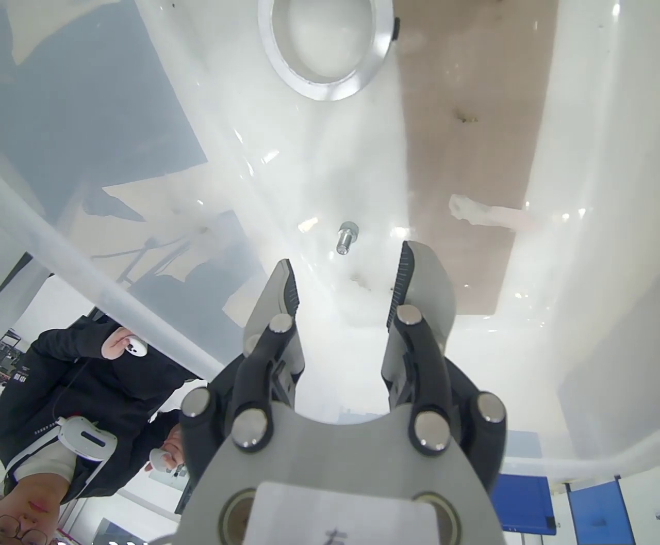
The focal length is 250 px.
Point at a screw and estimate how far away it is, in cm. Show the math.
Position in the image: (349, 231)
Edges: (343, 254), (350, 222)
Span in the image = sqrt((350 - 343)**2 + (254 - 222)**2) = 33 px
True span ~ 2.2 cm
Distance from the camera = focal length * true span / span in the image = 250 * 2.2 / 33 = 16.7 cm
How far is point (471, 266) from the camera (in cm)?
16.7
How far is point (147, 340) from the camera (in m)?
0.09
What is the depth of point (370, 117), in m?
0.12
